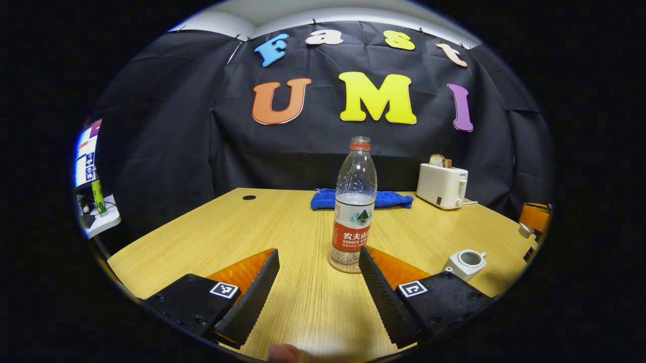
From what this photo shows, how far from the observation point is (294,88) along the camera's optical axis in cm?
66.6

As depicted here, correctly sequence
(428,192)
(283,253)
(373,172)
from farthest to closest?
(428,192), (283,253), (373,172)

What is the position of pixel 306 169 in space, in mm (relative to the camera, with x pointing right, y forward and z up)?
(-74, 739, 87)

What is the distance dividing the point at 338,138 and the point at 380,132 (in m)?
0.191

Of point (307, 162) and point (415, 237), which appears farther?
point (307, 162)

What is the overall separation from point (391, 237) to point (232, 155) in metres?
0.829

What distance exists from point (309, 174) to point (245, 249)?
1.738ft

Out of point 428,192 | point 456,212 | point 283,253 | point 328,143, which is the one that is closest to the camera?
point 283,253

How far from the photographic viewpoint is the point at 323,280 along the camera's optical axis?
0.661 ft

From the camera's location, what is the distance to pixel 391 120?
0.632 meters

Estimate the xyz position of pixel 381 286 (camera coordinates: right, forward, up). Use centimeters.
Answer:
(3.8, 7.8, -7.2)

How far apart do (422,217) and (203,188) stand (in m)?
0.986

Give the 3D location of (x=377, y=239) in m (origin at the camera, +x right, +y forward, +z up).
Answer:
(0.118, 0.311, -0.129)

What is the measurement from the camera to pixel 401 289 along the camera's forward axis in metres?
0.064

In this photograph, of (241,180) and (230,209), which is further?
(241,180)

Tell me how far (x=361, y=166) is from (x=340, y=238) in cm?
12.0

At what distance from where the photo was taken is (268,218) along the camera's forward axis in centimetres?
41.8

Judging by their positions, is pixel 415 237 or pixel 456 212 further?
pixel 456 212

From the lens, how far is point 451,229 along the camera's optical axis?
31.1 centimetres

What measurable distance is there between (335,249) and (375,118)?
0.653 m

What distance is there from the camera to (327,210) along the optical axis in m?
0.491

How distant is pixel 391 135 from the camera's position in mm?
650

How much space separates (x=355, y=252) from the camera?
222 millimetres
